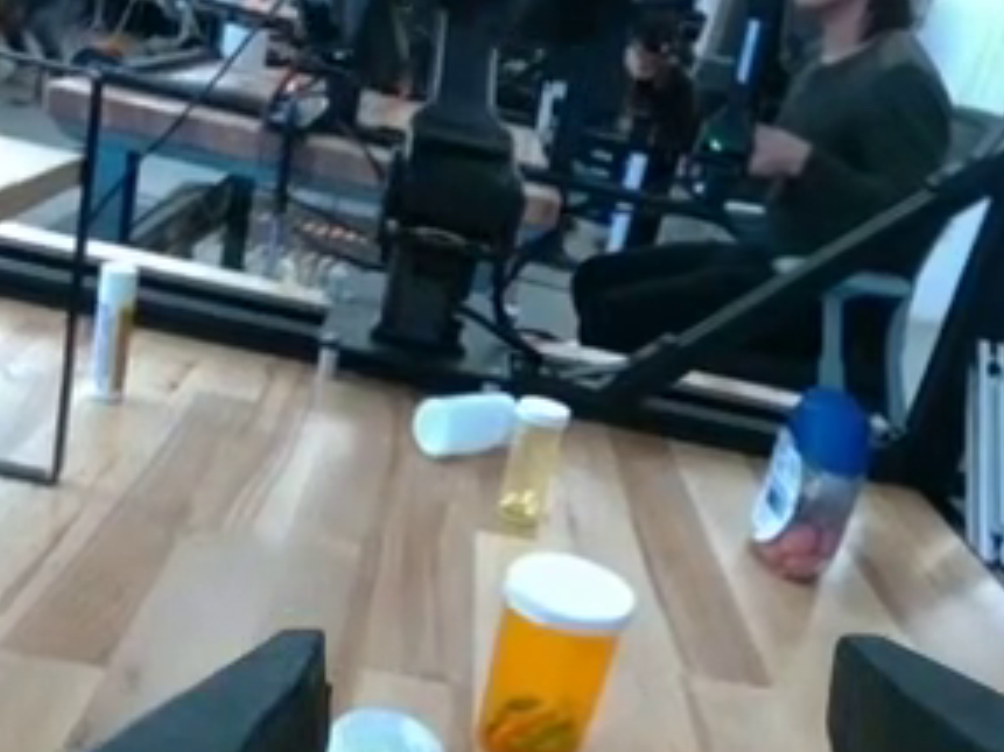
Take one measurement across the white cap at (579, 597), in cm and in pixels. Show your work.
Real size ~ 4.4 cm
Edge pixels: (507, 573), (630, 614)
Size in the image = sqrt((630 - 507)**2 + (614 - 573)**2) = 130 px
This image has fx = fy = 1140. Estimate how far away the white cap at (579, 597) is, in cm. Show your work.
Distance = focal length * real size / size in the image = 1140 * 4.4 / 130 = 38.6 cm
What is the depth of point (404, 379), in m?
0.751
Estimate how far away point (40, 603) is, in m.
0.428
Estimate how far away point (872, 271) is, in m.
0.751
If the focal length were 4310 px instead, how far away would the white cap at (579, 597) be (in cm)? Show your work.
Distance = focal length * real size / size in the image = 4310 * 4.4 / 130 = 145.9 cm
